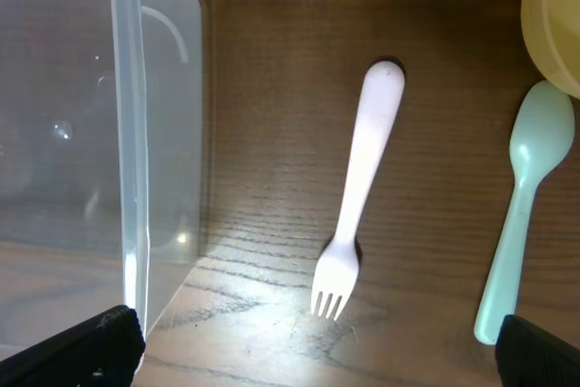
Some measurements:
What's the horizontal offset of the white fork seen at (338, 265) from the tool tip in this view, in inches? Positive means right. +0.6
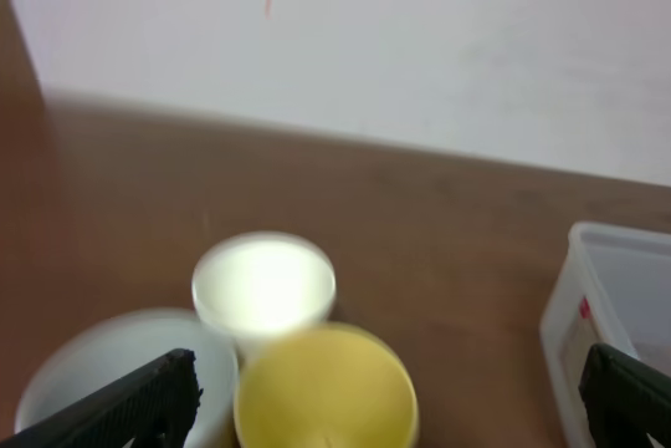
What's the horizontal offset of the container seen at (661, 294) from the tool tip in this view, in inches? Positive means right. +8.5
